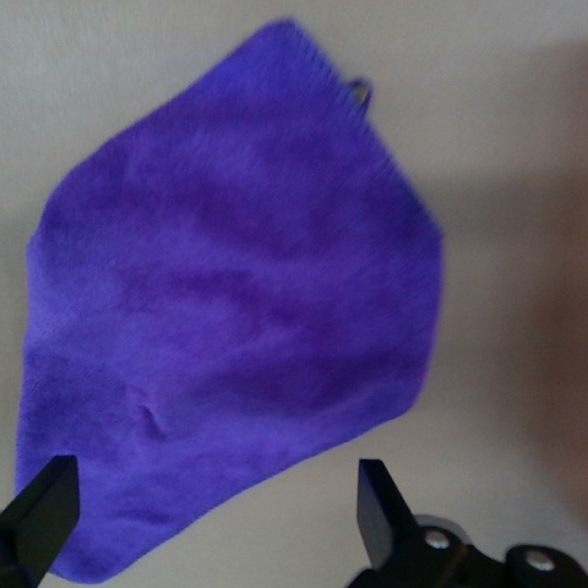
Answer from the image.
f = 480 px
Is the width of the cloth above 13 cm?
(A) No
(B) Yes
(B) Yes
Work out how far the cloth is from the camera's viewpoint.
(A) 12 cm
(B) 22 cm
(B) 22 cm
